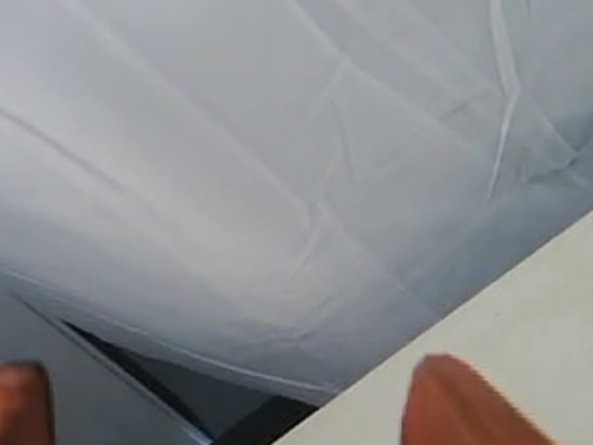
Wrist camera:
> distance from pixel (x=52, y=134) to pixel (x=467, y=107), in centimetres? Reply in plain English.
The direct distance between pixel (x=52, y=134) and pixel (x=467, y=107) works out to 28.6 cm.
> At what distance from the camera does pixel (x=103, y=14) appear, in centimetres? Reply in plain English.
The z-distance from the camera to pixel (x=103, y=14) is 60.9 cm.
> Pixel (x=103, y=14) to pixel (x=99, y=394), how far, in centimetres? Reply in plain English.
From pixel (x=103, y=14) to pixel (x=99, y=394) it is 62.8 cm.
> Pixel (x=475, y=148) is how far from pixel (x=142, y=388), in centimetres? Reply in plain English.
The distance separating pixel (x=142, y=388) and pixel (x=475, y=148) is roughly 59.0 cm.
